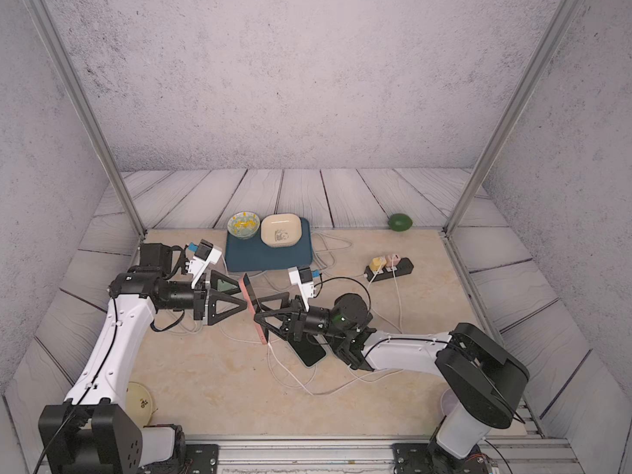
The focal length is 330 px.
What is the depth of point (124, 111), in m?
0.929
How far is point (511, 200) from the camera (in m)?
0.952
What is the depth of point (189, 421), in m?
0.823
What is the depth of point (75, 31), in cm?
78.0
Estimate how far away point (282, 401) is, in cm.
83.6
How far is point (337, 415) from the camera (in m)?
0.816
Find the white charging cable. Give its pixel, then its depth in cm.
(308, 376), 87.9 cm
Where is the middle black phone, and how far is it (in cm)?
(306, 347), 90.6 cm
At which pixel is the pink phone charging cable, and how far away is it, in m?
(362, 381), 0.865 m
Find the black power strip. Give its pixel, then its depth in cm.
(404, 266), 109.0 cm
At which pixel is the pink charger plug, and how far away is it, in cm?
(394, 259), 104.9 cm
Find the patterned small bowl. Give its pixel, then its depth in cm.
(242, 225), 121.0 cm
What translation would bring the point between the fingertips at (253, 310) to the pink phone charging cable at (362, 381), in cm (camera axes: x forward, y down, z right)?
17.8, 22.0, 27.4
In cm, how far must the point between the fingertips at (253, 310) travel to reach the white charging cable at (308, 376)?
31.4
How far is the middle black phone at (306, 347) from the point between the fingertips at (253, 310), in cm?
29.1
